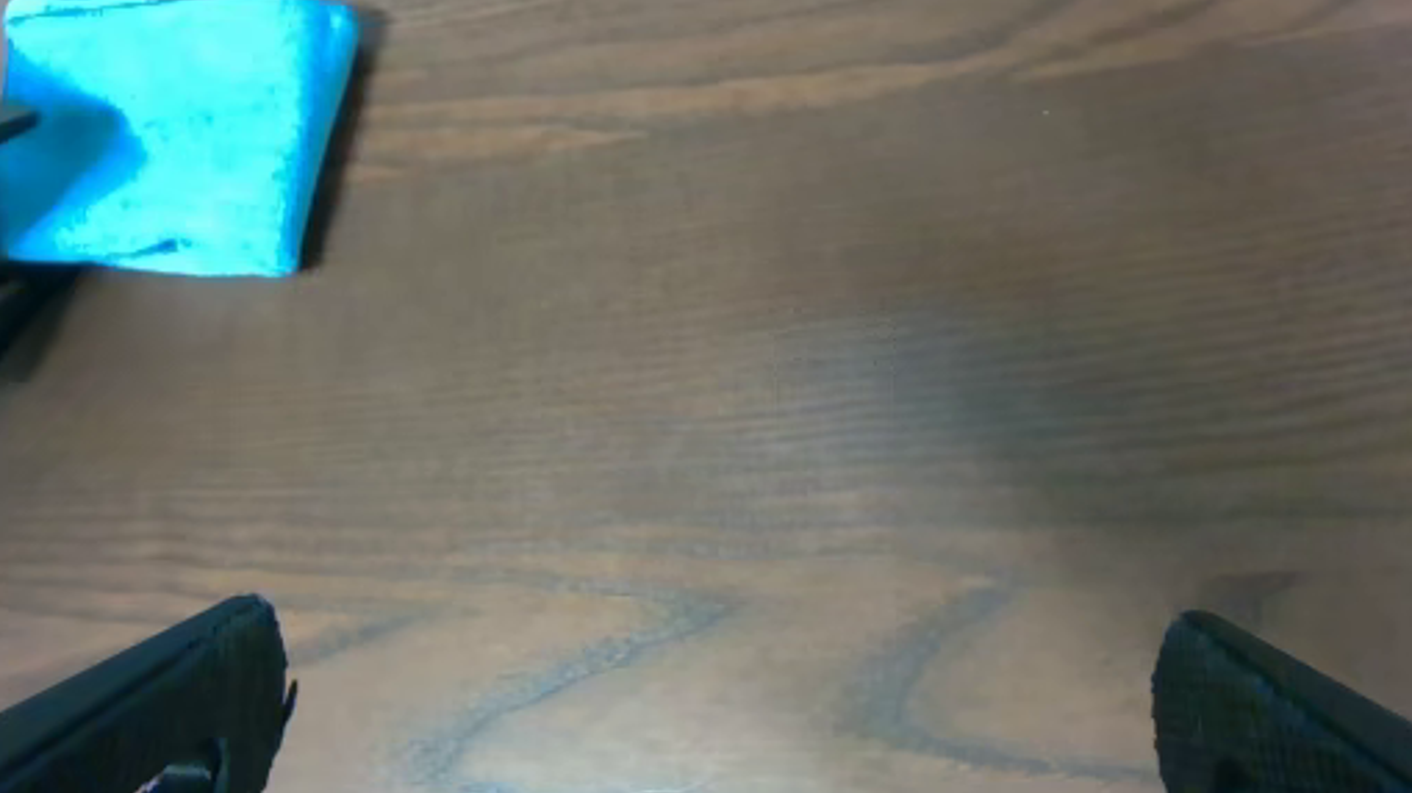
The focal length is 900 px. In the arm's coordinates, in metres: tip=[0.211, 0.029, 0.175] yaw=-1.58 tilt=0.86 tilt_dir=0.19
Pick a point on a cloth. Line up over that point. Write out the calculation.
Cloth: at (184, 87)
Going straight down, the gripper lands at: (853, 714)
Gap right in the picture ≈ -0.255 m
Gap up in the picture ≈ 0.235 m
Picture right, in the arm's axes = (cos(yaw), sin(yaw)) = (cos(-1.58), sin(-1.58)) = (-0.009, -1.000)
Picture up, in the arm's axes = (-sin(yaw), cos(yaw)) = (1.000, -0.009)
Move = gap right * picture right + gap up * picture up = -0.255 * (-0.009, -1.000) + 0.235 * (1.000, -0.009) = (0.237, 0.253) m
Target = tip + move = (0.211, 0.029) + (0.237, 0.253) = (0.448, 0.282) m
Distance to move = sqrt(0.237^2 + 0.253^2) = 0.347 m
Lined up to begin with (within 0.02 m)? 0.347 >= 0.02, so no
